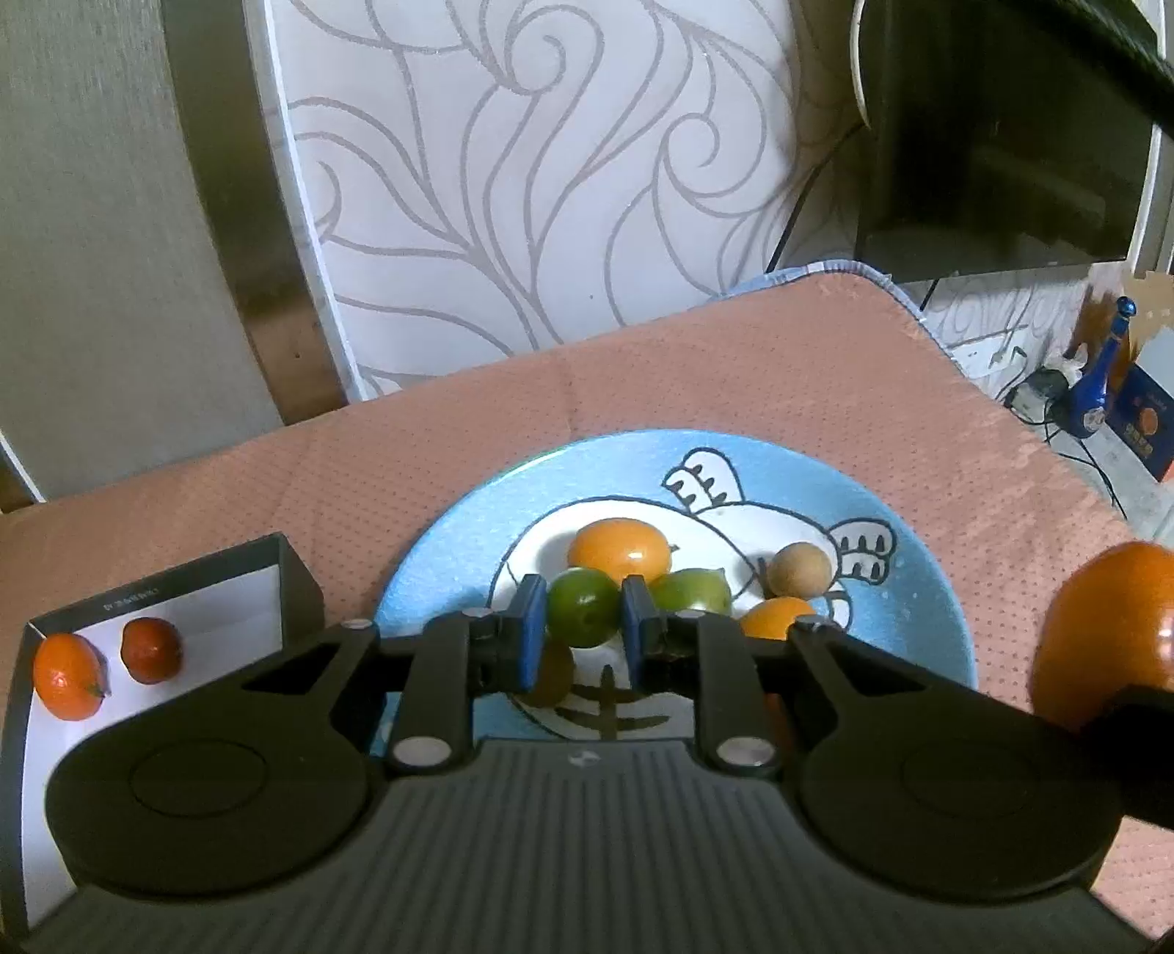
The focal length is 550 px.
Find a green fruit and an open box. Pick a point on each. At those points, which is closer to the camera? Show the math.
Green fruit: at (583, 618), depth ≈ 14.0 cm
Open box: at (296, 586), depth ≈ 18.9 cm
Comparison: 14.0 < 18.9
Closer to the camera: green fruit
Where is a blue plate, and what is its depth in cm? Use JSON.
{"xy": [931, 586], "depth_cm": 16.8}
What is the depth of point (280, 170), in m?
0.274
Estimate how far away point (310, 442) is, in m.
0.307
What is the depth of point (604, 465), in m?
0.238
